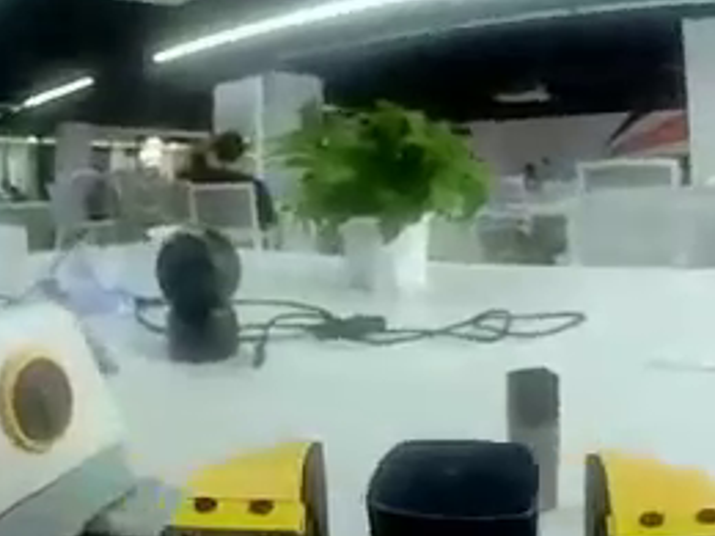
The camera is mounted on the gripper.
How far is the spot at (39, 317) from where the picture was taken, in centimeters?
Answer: 15.5 cm
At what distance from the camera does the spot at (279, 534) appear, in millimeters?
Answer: 82 mm
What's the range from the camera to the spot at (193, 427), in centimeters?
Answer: 43.9 cm
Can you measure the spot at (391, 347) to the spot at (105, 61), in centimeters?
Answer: 522.7 cm
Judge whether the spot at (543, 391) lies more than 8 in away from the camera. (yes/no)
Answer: yes
